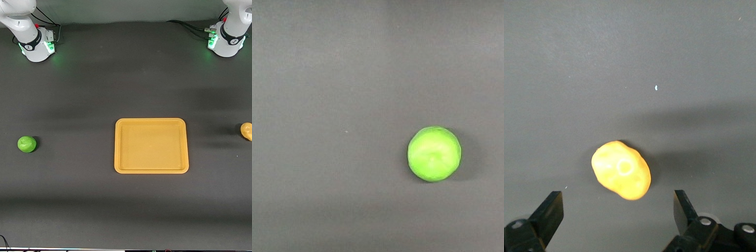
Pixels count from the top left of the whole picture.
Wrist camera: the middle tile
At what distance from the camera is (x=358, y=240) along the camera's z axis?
2.024ft

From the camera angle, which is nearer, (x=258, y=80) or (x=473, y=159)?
(x=473, y=159)

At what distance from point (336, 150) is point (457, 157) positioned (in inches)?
7.67

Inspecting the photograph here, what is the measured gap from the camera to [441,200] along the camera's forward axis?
1.903ft

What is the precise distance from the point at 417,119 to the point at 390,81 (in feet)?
0.227

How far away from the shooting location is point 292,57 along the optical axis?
0.609 m

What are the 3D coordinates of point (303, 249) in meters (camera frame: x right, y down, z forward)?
(-0.122, 0.205, 0.640)

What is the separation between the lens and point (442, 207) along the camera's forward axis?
0.581 metres

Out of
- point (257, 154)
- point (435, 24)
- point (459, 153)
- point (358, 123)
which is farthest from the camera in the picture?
point (257, 154)

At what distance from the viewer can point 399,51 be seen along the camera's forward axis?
0.572 metres

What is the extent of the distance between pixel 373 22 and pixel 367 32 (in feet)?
0.054

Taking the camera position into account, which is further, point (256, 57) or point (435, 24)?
point (256, 57)

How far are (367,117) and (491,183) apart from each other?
0.705 feet

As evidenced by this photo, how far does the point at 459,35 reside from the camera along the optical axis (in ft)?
1.807

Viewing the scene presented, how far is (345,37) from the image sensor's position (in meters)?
0.588

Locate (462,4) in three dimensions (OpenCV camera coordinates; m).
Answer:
(0.122, -0.174, 0.546)

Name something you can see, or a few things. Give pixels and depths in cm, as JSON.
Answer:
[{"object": "apple", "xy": [435, 152], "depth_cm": 50.5}]

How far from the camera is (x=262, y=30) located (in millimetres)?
615
